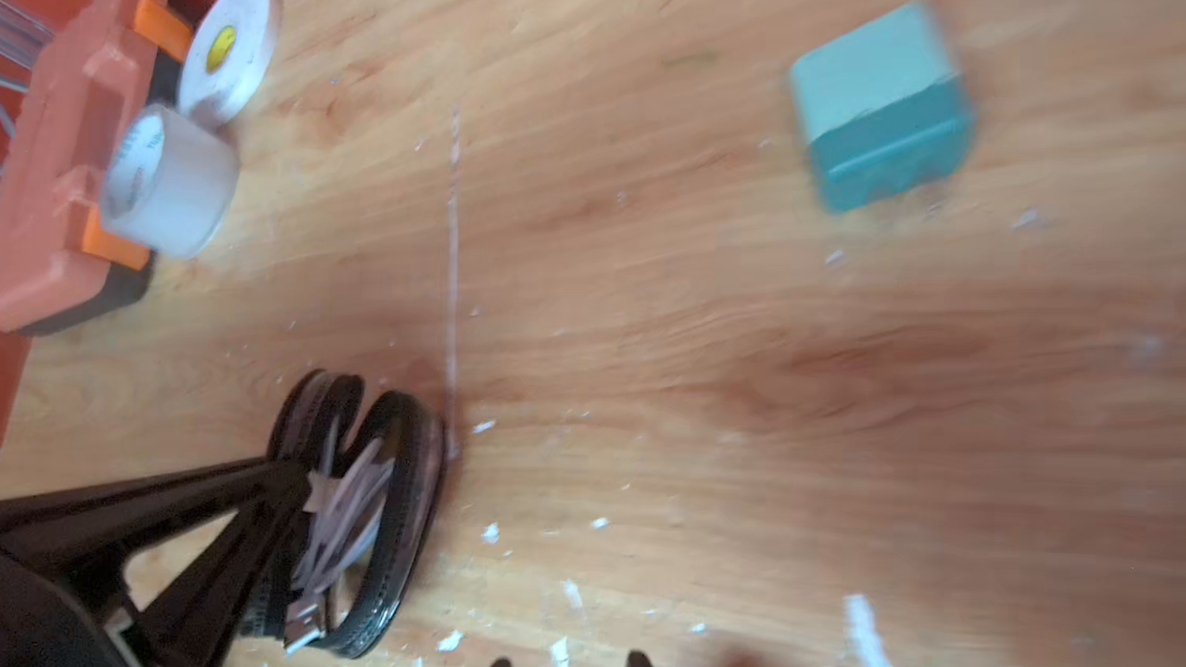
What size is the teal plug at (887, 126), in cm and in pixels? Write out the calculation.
Physical size ≈ 5.0 cm
Endpoints: (851, 31), (911, 187)
Apparent size = √((911 − 851)² + (187 − 31)²) = 167 px
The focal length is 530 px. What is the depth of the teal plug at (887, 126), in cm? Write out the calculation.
Distance = focal length × physical size / apparent size = 530 × 5.0 / 167 = 15.9 cm
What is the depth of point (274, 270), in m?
0.35
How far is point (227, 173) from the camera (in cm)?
39.3
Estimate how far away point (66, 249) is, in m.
0.39
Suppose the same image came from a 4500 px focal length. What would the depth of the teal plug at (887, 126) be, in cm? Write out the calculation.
Distance = focal length × physical size / apparent size = 4500 × 5.0 / 167 = 134.7 cm
